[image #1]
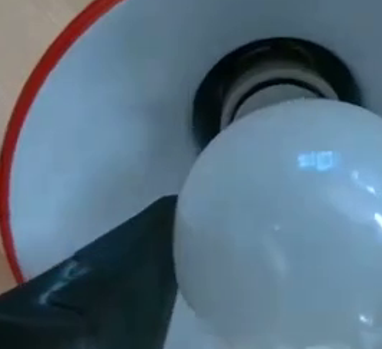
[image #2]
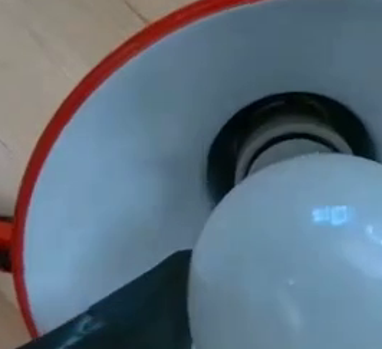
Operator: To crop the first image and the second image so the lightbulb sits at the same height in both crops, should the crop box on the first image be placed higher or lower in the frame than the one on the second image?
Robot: Higher
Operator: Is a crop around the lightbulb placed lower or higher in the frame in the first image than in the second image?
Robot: Higher
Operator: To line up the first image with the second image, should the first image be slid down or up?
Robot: Down
